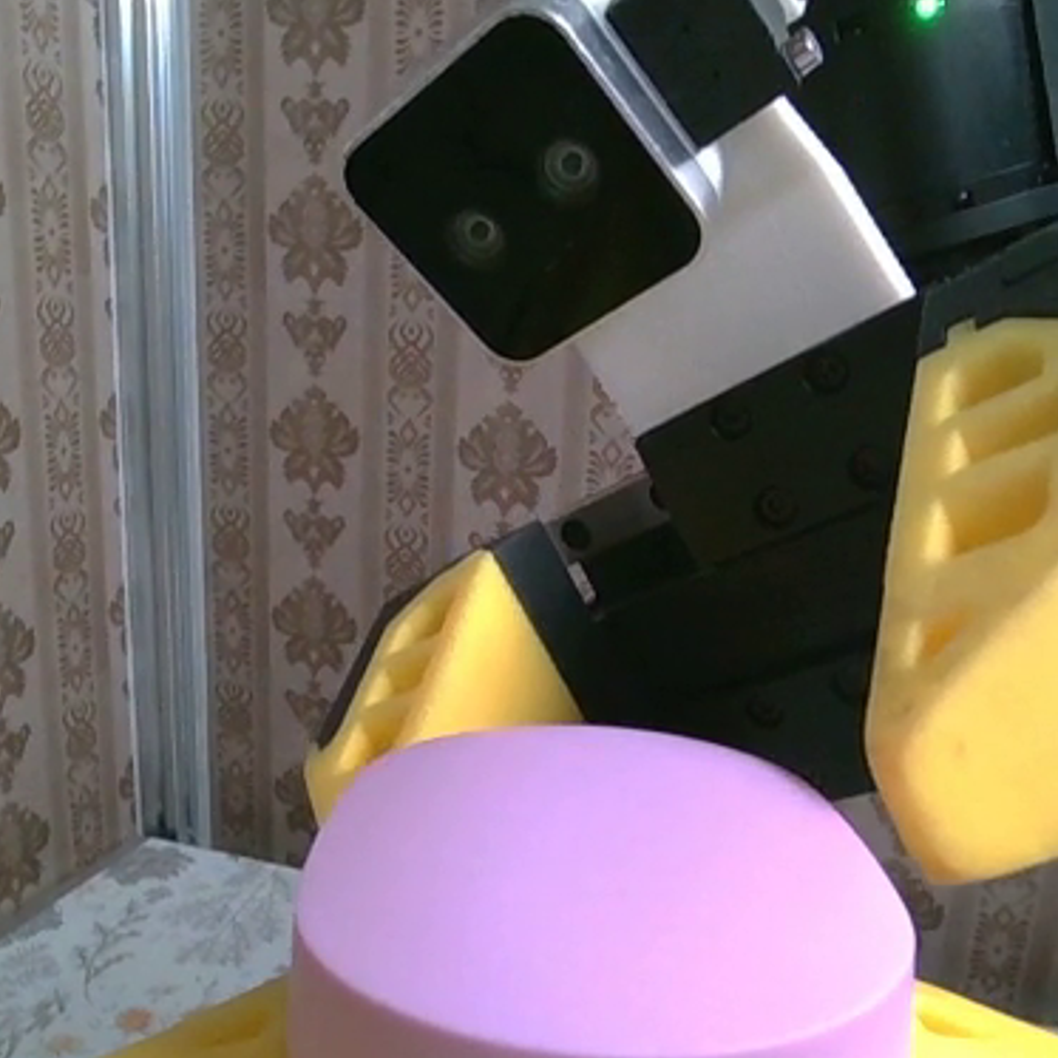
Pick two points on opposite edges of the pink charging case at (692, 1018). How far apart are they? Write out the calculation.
Real span: about 3.5 cm
Opposite edges: (287, 1018), (911, 1018)
Span in the image = 911 - 287 = 624 px
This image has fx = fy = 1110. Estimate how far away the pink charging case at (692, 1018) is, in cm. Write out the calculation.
Depth = focal length * real span / span in the image = 1110 * 3.5 / 624 = 6.2 cm
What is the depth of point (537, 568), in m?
0.17
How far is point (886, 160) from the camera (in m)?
0.21
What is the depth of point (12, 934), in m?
0.67
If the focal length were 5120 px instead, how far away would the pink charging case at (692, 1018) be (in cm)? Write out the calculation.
Depth = focal length * real span / span in the image = 5120 * 3.5 / 624 = 28.7 cm
